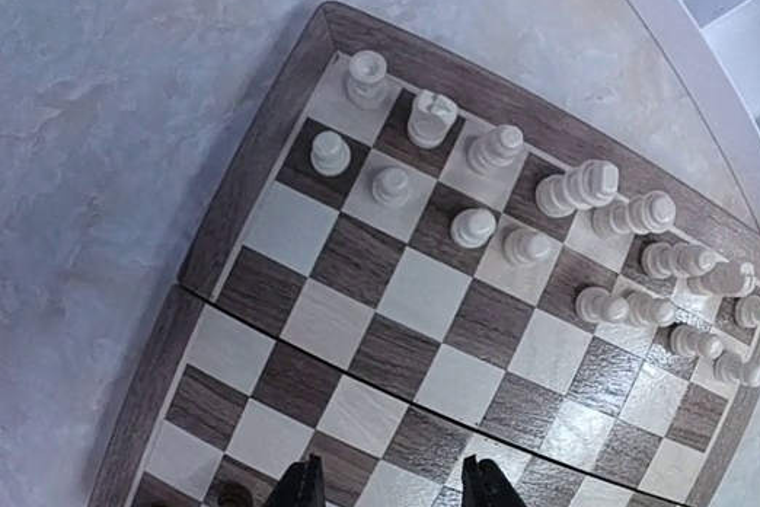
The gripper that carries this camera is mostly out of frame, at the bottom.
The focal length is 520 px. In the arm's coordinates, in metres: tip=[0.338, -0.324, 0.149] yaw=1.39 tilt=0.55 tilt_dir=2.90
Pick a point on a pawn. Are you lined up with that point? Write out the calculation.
Pawn: at (473, 228)
Where the gripper would land: (380, 377)
Error right in the image ≈ 0.036 m
Error up in the image ≈ 0.059 m
Image right, in the arm's axes = (cos(yaw), sin(yaw)) = (cos(1.39), sin(1.39)) = (0.180, 0.984)
Image up, in the arm's axes = (-sin(yaw), cos(yaw)) = (-0.984, 0.180)
Move = error right × image right + error up × image up = 0.036 × (0.180, 0.984) + 0.059 × (-0.984, 0.180) = (-0.052, 0.046) m
Goal = tip + move = (0.338, -0.324) + (-0.052, 0.046) = (0.286, -0.278) m
Length of the move = √((-0.052)² + 0.046²) = 0.069 m
Lined up (within 0.02 m)? 0.069 ≥ 0.02, so no
